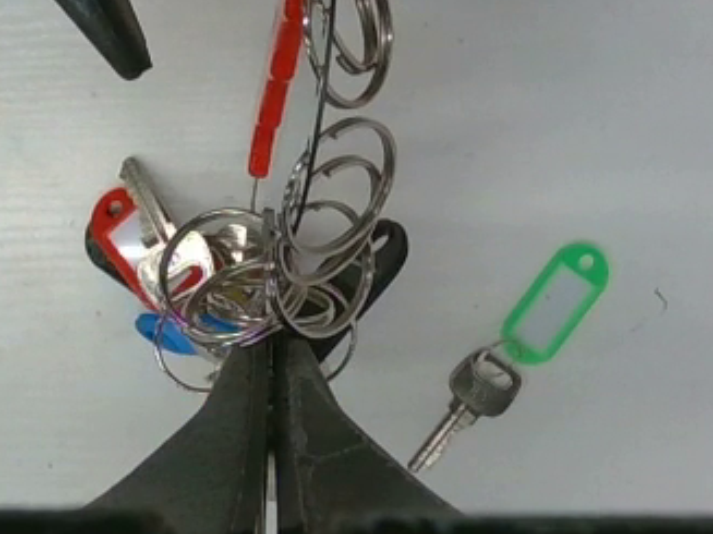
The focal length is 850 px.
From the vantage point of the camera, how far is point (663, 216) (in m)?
0.31

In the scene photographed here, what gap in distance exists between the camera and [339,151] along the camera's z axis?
281mm

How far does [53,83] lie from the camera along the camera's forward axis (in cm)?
26.1

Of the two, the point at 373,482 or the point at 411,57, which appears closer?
the point at 373,482

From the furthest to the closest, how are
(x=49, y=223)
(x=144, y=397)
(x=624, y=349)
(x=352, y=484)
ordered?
(x=624, y=349)
(x=144, y=397)
(x=49, y=223)
(x=352, y=484)

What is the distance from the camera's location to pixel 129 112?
0.877 feet

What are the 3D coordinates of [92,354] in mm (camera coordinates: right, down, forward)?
(-91, 30, 286)

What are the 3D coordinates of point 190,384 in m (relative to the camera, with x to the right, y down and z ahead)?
(-0.058, 0.041, 0.295)

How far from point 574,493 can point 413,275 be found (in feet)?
0.36

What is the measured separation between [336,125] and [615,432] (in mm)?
159

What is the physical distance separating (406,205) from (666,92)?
0.10 m

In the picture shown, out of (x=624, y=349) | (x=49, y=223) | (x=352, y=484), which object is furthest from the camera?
(x=624, y=349)

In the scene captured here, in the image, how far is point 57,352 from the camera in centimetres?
28.4

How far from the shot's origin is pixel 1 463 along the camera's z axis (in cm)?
29.1

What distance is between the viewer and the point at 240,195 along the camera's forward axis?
0.28 m

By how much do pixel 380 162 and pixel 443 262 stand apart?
0.139 feet

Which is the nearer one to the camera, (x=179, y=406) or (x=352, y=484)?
(x=352, y=484)

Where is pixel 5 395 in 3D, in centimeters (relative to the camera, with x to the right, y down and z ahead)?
(-12.1, 4.4, 28.5)

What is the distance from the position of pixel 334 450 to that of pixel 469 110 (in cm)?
20.8

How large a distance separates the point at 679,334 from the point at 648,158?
6.8cm

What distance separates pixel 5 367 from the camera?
0.926ft

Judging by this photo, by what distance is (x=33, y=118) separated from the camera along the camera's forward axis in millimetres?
263

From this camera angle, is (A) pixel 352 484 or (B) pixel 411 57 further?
(B) pixel 411 57
